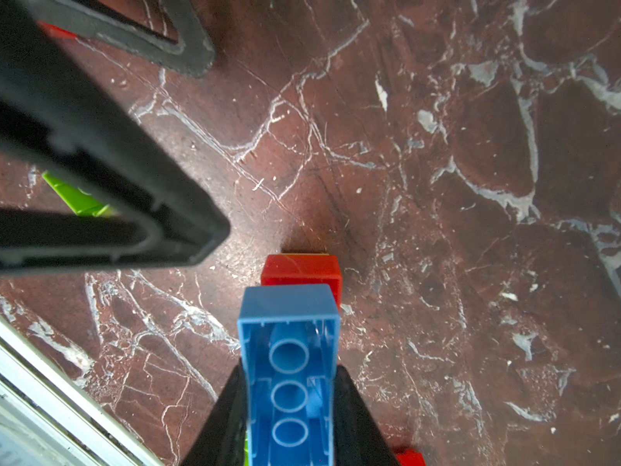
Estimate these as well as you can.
| the spot at pixel (101, 386) behind the top brick at (290, 362) (depth) | 11.3 cm |
| larger camera distance the spot at pixel (418, 51) or the spot at pixel (227, 341) | the spot at pixel (227, 341) |
| nearer item, the spot at pixel (560, 291) vs the spot at pixel (452, 450) | the spot at pixel (560, 291) |
| the spot at pixel (528, 259) distance from lens | 17.1 cm |
| camera depth of the spot at pixel (205, 314) | 17.9 cm |
| point-to-point distance the top brick at (290, 362)–the spot at pixel (418, 51) | 14.5 cm |
